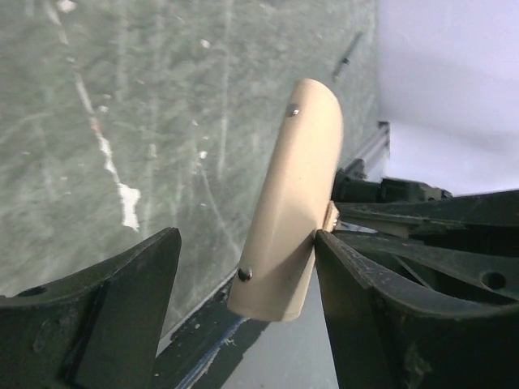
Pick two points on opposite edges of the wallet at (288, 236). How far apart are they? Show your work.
True size ≈ 10.4 cm
Edges: (263, 320), (333, 93)
Size in pixels = sqrt((333 - 263)^2 + (320 - 93)^2) = 238 px
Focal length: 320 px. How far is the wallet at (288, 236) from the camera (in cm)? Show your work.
Depth = focal length * true size / size in pixels = 320 * 10.4 / 238 = 14.0 cm
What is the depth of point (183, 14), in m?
0.249
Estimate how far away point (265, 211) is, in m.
0.130
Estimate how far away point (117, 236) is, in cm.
23.0
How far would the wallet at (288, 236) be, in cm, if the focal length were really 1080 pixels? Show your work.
Depth = focal length * true size / size in pixels = 1080 * 10.4 / 238 = 47.2 cm
